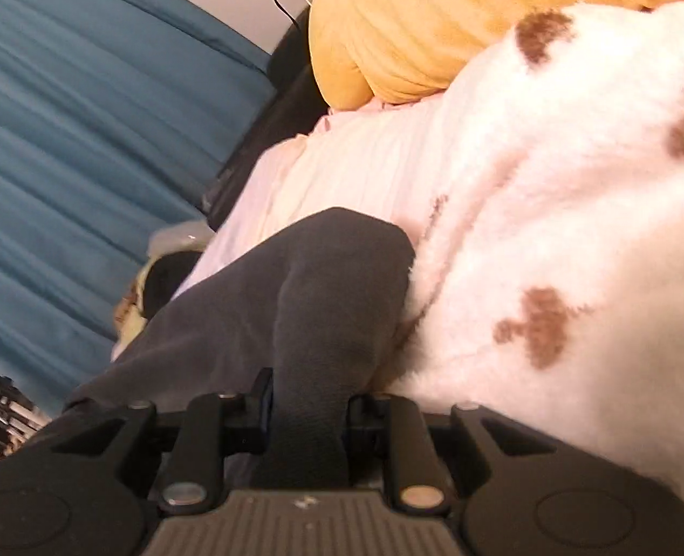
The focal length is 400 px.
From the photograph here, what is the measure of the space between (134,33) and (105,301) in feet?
3.568

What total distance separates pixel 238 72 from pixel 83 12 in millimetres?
727

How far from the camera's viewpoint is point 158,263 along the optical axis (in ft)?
3.602

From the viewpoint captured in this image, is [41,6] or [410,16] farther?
[41,6]

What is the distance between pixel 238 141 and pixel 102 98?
58.0cm

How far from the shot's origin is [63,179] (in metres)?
1.228

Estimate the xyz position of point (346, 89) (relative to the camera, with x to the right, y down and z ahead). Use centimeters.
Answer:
(0.9, -23.7, 46.7)

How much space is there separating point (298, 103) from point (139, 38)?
0.953 m

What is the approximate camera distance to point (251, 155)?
832 mm

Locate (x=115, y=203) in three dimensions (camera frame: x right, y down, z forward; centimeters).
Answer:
(-85.5, -29.1, 133.4)

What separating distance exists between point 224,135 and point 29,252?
917 mm

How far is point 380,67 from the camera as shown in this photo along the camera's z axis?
1.179 ft

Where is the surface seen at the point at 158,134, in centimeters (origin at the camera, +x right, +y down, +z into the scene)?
(-69.0, -55.4, 135.0)

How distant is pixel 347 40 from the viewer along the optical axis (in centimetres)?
39.8

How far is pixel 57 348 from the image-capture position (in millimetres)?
1317

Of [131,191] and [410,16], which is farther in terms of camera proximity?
[131,191]

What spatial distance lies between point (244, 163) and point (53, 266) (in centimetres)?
102.9

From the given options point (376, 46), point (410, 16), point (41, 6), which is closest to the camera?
point (410, 16)

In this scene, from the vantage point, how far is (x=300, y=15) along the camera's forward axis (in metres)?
0.966

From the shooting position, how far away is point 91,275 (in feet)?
4.420

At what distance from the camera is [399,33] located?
30.9 centimetres

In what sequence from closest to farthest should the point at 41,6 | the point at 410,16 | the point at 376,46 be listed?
1. the point at 410,16
2. the point at 376,46
3. the point at 41,6

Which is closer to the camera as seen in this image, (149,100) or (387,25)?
(387,25)
